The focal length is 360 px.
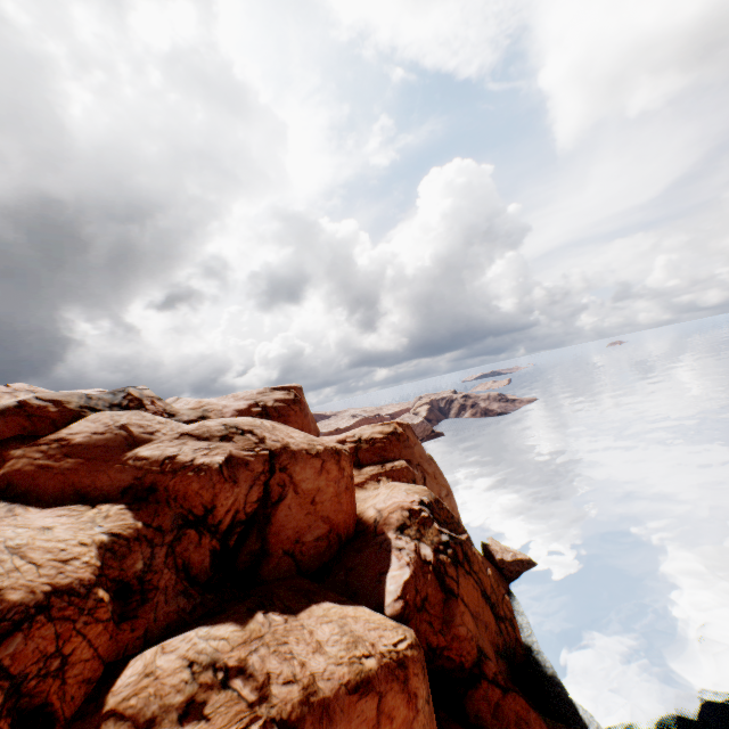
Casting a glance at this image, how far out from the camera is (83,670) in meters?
14.1

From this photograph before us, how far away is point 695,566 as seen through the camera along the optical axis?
124ft

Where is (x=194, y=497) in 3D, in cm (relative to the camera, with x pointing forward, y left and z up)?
(2231, 1042, -812)

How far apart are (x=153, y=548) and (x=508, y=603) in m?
30.1

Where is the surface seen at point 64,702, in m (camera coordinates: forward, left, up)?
(13.25, 10.91, -12.28)

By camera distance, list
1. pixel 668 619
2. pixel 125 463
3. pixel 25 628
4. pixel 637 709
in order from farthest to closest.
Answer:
pixel 668 619, pixel 637 709, pixel 125 463, pixel 25 628

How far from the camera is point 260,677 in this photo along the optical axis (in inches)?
601

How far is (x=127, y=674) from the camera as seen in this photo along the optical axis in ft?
48.9

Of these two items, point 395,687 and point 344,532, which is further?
point 344,532

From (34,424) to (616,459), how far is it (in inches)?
3357

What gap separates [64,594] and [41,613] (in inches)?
39.0

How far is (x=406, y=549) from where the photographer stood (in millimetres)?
26703

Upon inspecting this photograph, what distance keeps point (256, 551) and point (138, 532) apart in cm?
851

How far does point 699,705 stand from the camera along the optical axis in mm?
24922

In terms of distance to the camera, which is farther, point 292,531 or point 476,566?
point 476,566

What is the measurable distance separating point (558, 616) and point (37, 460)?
148 feet

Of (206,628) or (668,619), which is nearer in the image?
(206,628)

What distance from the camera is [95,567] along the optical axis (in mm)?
16203

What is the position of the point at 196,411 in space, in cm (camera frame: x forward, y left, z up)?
(3222, 1485, -418)

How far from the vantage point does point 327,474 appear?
30.2 m

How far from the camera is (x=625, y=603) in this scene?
3522cm

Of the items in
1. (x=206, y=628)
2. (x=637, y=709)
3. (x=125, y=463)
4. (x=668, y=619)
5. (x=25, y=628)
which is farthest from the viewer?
(x=668, y=619)

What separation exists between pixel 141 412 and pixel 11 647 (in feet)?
55.7
